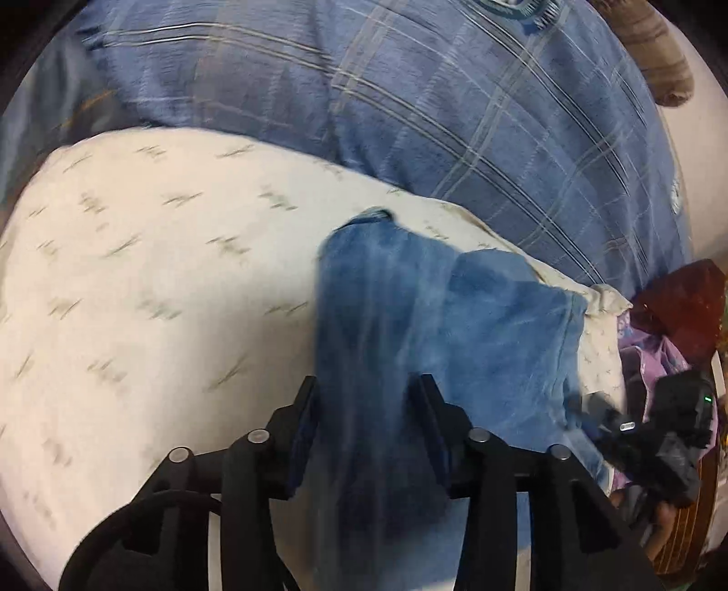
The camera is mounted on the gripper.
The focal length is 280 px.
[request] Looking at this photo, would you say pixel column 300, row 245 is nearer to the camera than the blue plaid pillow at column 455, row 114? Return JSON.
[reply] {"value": true}
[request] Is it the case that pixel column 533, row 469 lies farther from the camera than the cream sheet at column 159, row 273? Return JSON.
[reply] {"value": false}
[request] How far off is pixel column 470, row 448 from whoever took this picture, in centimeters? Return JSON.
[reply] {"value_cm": 6.9}
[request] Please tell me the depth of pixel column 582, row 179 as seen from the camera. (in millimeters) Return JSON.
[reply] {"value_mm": 270}
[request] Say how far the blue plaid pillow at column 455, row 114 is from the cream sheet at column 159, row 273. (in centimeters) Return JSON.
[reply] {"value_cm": 28.5}
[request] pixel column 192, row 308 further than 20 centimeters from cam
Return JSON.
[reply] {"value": false}
